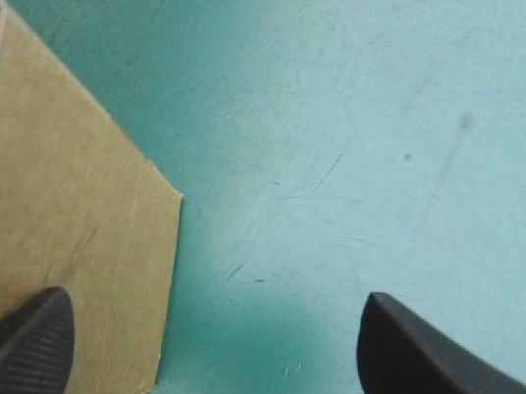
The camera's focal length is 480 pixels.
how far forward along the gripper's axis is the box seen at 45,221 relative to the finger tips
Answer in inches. 0.4 in
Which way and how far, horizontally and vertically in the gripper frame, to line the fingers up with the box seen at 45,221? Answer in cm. 4.3 cm to the left; 2.4 cm up
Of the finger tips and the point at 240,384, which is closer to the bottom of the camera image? the point at 240,384
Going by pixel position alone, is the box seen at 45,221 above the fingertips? yes
